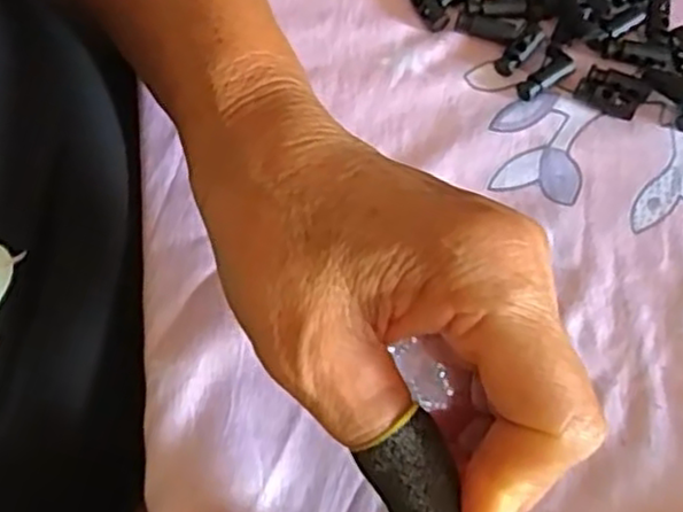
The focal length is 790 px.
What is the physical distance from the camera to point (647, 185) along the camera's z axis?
315 millimetres

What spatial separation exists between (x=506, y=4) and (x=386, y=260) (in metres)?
0.191

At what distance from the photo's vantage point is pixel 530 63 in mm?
329

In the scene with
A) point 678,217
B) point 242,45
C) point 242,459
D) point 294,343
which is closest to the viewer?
point 294,343

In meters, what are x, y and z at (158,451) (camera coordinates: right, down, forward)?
(-0.064, 0.068, 0.273)

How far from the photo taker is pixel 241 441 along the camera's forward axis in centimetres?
27.4

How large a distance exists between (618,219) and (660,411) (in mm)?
72

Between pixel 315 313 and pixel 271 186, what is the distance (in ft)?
0.114

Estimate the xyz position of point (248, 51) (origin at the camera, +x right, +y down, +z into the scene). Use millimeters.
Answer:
(-27, -60, 226)

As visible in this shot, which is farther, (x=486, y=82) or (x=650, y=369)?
(x=486, y=82)

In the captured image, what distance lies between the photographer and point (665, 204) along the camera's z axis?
31.3 cm

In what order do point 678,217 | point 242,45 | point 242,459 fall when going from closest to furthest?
1. point 242,45
2. point 242,459
3. point 678,217

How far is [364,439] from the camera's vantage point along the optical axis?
197 mm

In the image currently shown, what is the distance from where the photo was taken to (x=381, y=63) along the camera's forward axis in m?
0.330

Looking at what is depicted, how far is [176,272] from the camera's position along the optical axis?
0.970ft

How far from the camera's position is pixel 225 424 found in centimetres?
27.5

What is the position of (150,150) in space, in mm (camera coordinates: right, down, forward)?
(-78, -43, 314)

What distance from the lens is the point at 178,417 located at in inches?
10.87

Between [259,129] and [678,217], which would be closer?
[259,129]

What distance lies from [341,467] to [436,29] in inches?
7.20

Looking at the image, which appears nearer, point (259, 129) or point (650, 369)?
point (259, 129)

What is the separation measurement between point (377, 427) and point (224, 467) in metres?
0.094
